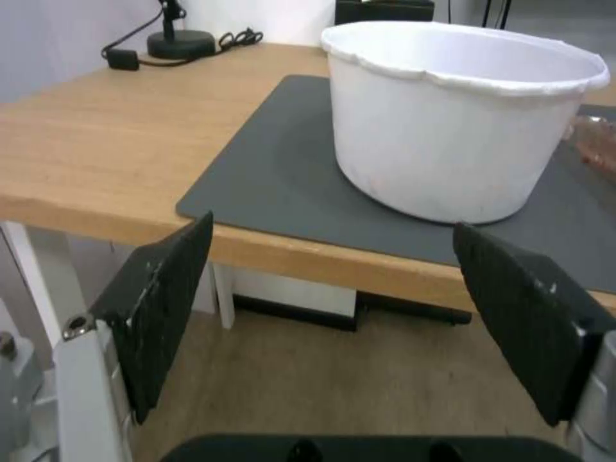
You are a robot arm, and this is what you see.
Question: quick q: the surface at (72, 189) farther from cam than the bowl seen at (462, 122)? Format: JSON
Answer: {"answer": true}

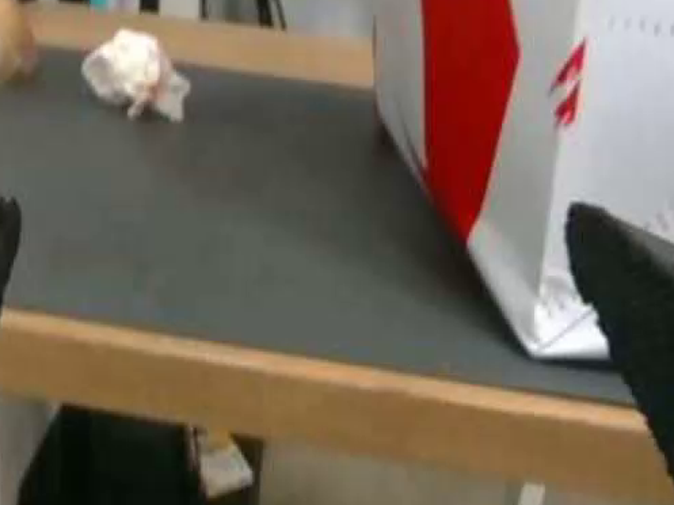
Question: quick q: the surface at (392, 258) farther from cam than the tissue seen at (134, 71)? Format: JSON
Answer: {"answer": false}

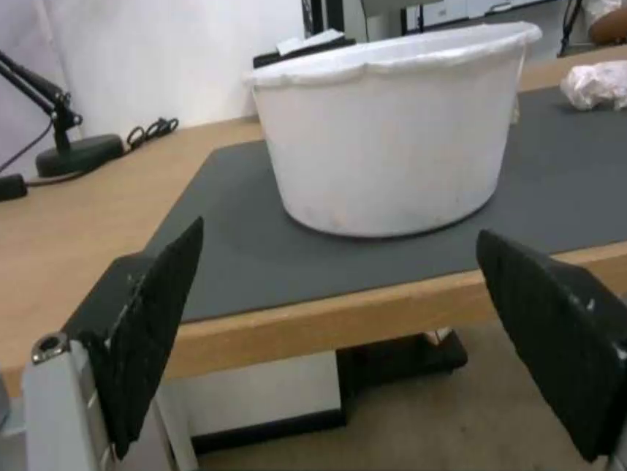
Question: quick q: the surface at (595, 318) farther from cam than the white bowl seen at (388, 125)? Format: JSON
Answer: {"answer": false}

